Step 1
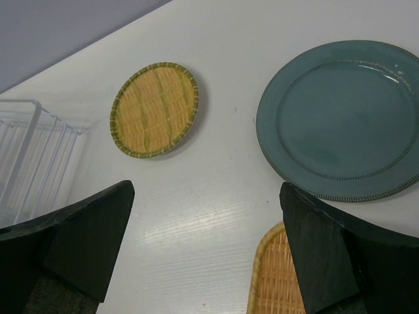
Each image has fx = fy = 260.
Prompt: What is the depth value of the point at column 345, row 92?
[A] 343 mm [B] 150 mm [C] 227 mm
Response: A

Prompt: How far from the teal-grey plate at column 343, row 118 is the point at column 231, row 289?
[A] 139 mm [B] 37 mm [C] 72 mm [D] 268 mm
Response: D

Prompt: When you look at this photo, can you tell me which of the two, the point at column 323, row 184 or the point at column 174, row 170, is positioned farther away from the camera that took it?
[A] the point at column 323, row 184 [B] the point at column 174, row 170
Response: B

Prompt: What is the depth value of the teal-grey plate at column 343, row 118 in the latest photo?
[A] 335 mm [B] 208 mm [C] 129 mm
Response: A

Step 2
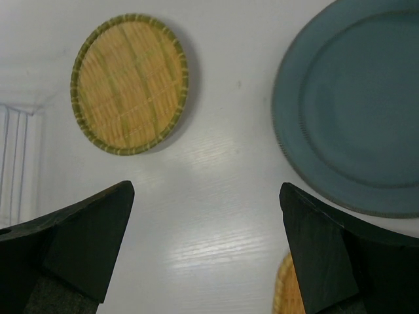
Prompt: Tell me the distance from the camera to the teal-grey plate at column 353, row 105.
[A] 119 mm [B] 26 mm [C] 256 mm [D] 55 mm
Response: C

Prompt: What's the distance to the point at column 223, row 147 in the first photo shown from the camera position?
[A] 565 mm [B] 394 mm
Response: B

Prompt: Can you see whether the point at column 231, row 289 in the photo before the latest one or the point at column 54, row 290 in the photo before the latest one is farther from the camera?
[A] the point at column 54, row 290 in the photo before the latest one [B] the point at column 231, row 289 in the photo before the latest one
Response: B

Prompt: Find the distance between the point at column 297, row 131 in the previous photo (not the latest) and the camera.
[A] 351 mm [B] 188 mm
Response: A

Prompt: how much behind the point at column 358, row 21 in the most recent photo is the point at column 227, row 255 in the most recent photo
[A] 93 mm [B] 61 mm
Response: B

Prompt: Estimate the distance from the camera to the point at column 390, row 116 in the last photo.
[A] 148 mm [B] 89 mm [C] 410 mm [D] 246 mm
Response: D

